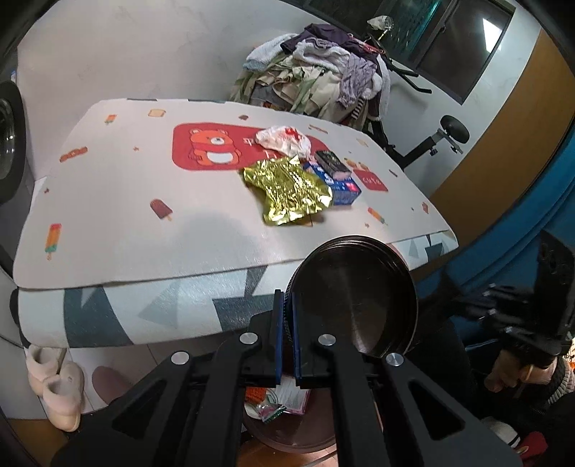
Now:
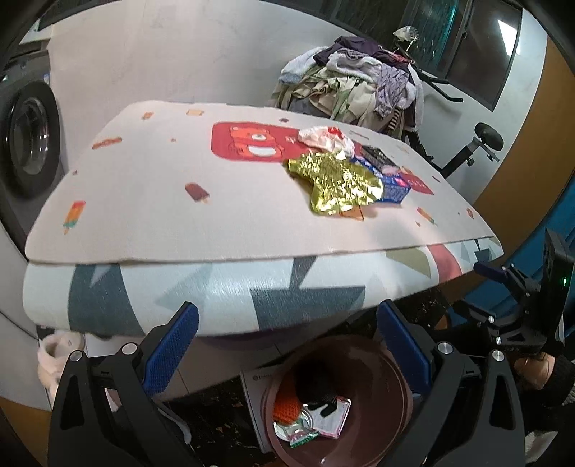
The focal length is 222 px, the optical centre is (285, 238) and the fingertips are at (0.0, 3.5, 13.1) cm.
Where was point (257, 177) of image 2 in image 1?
[215, 189]
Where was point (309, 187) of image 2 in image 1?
[263, 196]
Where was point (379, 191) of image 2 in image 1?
[328, 199]
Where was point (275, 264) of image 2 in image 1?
[232, 275]
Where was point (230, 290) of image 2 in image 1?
[196, 301]
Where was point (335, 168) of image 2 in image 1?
[288, 176]
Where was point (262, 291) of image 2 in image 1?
[222, 300]
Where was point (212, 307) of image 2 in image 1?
[183, 316]
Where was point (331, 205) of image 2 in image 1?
[282, 215]
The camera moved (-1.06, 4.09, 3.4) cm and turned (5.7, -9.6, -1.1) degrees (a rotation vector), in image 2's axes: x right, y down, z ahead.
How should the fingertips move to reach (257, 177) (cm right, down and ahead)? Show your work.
In image 1: (215, 189)
Lens distortion: small
With the camera's turn undone = (215, 189) rotated by (-5.7, 9.6, 1.1) degrees = (256, 212)
Parallax in y = 212 − 177 = 35 px
Pixels from centre = 212 − 238 = -26 px
Depth = (focal length × move down − pixels from centre × move ahead) / parallax = (222 × 4.09 − (-26) × 3.4) / 35 = (907.98 − (-88.4)) / 35 = 996.38 / 35 = 28.5 cm
Right of the camera ≈ -3.8 cm
Down from the camera ≈ -8.1 cm
Offset = (right, down, depth) − fingertips = (-3.8, -8.1, 28.5) − (0.0, 3.5, 13.1) = (-3.8, -11.6, 15.4) cm
Would the fingertips close on that exact spot? no
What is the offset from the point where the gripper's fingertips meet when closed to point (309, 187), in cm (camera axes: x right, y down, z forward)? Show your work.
In image 1: (263, 196)
Lens distortion: small
With the camera's turn undone = (263, 196) rotated by (-5.7, 9.6, 1.1) degrees = (301, 219)
Parallax in y = 219 − 187 = 32 px
Pixels from centre = 219 − 238 = -19 px
Depth = (focal length × move down − pixels from centre × move ahead) / parallax = (222 × 4.09 − (-19) × 3.4) / 32 = (907.98 − (-64.6)) / 32 = 972.58 / 32 = 30.4 cm
Right of the camera ≈ 3.4 cm
Down from the camera ≈ -7.3 cm
Offset = (right, down, depth) − fingertips = (3.4, -7.3, 30.4) − (0.0, 3.5, 13.1) = (3.4, -10.8, 17.3) cm
Would the fingertips close on that exact spot? no
